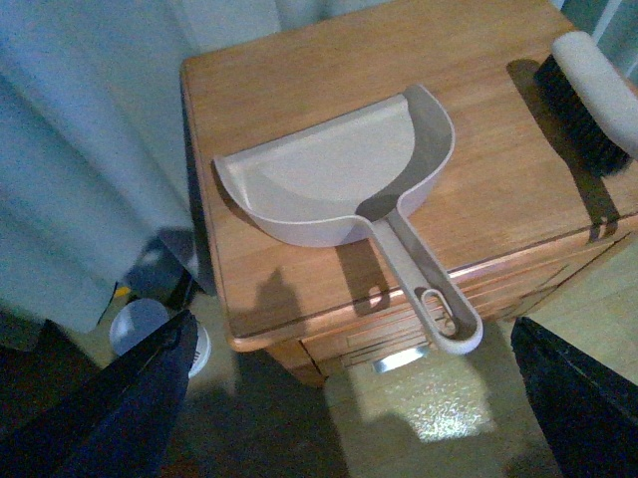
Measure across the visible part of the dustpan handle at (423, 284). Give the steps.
True size ≈ 3.0 cm
Edges: (407, 296), (445, 270)
Size in pixels = √((445 − 407)² + (296 − 270)²) = 46 px
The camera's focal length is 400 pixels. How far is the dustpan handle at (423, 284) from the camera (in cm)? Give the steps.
Distance from the camera = focal length × true size / size in pixels = 400 × 3.0 / 46 = 26.1 cm
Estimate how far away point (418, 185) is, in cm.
31.5
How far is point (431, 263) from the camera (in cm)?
27.1
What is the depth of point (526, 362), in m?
0.096
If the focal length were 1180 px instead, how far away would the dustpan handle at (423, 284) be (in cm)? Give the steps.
Distance from the camera = focal length × true size / size in pixels = 1180 × 3.0 / 46 = 77.0 cm
